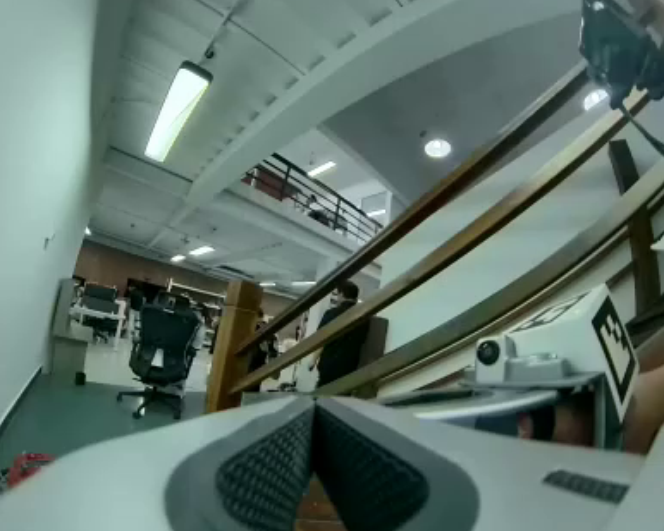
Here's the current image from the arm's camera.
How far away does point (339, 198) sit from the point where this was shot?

4946 mm

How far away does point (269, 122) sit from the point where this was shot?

1666 mm

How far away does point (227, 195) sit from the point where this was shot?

3207 mm

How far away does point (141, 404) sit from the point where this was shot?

1866 mm

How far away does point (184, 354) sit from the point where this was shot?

2121 mm

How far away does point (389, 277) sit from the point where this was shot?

2544 mm

